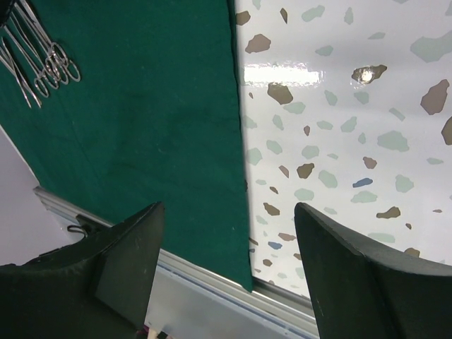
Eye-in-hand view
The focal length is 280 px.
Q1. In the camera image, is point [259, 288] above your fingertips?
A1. no

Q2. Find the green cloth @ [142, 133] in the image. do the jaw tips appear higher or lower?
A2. lower

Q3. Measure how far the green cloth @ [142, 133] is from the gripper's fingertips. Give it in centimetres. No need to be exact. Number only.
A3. 22

